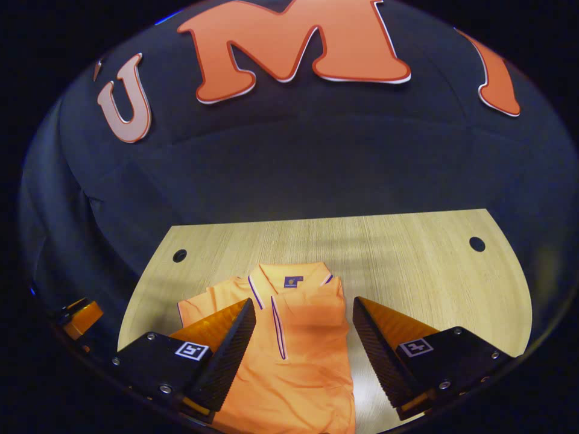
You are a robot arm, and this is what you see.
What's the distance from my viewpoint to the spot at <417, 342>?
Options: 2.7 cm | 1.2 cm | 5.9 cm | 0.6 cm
5.9 cm
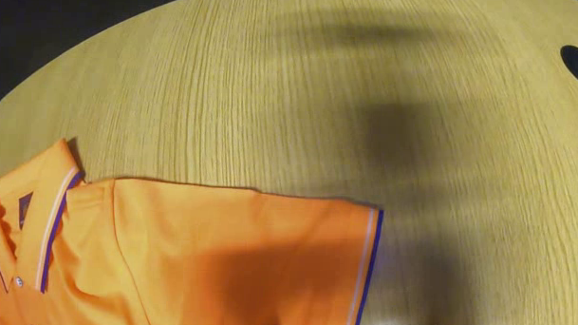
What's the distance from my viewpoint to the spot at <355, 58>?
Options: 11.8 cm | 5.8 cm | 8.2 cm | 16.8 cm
16.8 cm
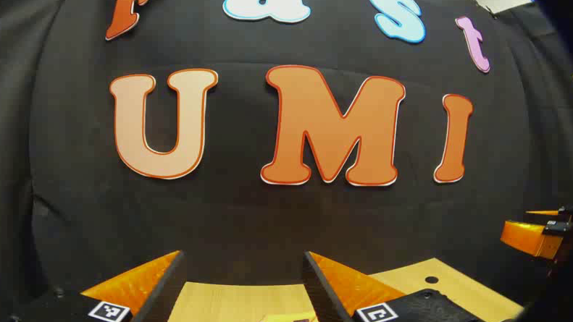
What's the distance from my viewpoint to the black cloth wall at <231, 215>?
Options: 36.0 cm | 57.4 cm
57.4 cm
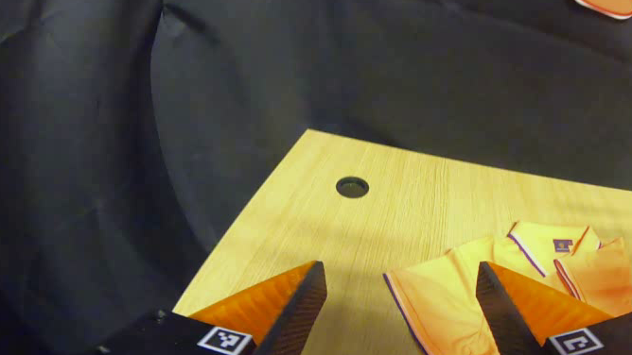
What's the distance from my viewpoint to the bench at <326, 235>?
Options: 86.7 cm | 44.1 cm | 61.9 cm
44.1 cm
